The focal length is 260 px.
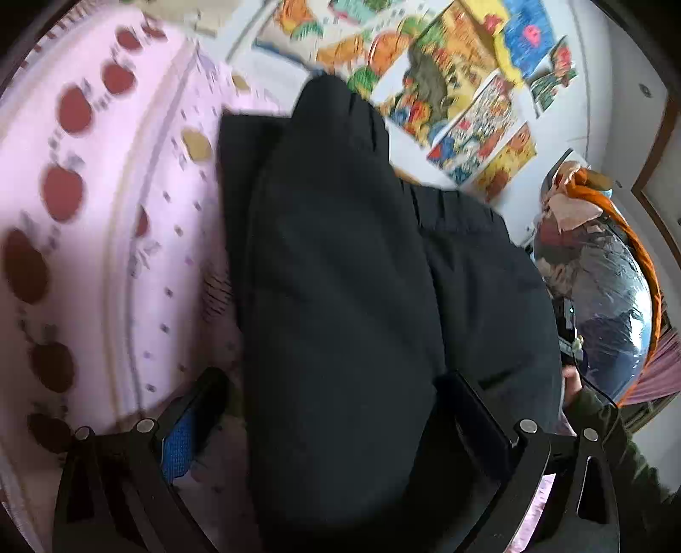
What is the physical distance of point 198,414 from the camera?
80mm

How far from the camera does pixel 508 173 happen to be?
32.43 inches

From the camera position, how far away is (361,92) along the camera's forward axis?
408mm

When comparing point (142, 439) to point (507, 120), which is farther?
point (507, 120)

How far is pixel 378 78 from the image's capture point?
1.282 ft

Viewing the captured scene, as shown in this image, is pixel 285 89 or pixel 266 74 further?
pixel 285 89

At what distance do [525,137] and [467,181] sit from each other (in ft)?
1.118

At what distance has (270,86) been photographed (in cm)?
34.0

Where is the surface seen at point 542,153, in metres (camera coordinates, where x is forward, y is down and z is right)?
(0.782, -0.628, 0.930)

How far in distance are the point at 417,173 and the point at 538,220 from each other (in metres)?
0.419

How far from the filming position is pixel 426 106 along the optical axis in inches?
18.96

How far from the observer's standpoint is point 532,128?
2.077 feet

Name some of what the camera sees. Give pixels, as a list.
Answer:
- trousers (349, 297)

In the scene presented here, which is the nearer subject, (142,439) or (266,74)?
(142,439)

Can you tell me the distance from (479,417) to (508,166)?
1097 millimetres

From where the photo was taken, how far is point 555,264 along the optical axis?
21.23 inches

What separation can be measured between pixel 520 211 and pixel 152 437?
160.3 cm

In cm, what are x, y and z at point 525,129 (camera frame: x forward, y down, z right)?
(63.0, -59.9, 69.7)
